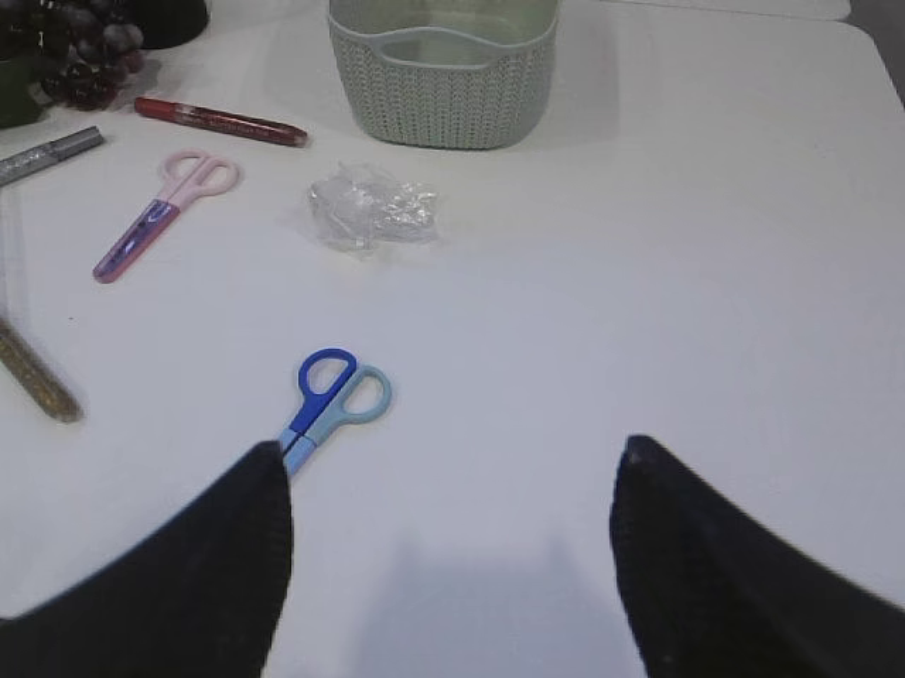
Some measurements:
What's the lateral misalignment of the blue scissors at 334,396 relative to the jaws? Roughly 58 millimetres left for the blue scissors at 334,396.
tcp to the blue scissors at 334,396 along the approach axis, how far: Roughly 224 millimetres ahead of the tips.
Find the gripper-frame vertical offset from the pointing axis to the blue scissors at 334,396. The up/down move of the end effector in its own frame that lines it up with the blue scissors at 334,396 is 123 millimetres down.
